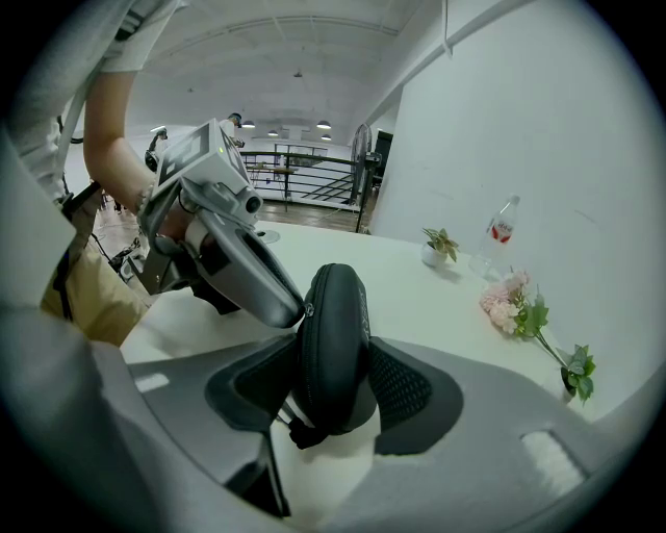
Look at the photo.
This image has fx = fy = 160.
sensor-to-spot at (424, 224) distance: 38.4 in
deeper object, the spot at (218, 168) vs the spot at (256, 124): the spot at (256, 124)
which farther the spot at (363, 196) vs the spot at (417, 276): the spot at (363, 196)
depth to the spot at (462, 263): 14.5 in
